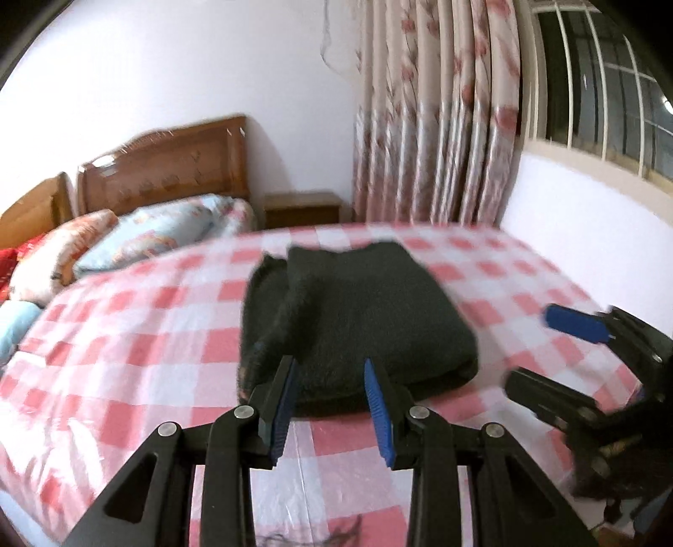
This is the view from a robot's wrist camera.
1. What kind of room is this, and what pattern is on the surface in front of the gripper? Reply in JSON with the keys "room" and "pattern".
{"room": "bedroom", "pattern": "checked"}
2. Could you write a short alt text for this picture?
Black gripper jaws with blue pads reach toward a dark folded cloth item on a red and white covering.
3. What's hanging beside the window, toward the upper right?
It's a long curtain with a floral print.
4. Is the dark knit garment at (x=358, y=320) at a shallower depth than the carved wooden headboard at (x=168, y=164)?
yep
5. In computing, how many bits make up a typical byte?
Eight bits
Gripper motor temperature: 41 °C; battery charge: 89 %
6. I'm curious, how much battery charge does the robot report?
The robot reports a battery charge of 89 %.
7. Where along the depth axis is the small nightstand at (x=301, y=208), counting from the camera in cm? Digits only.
147
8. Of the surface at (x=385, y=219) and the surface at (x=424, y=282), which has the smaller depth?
surface at (x=424, y=282)
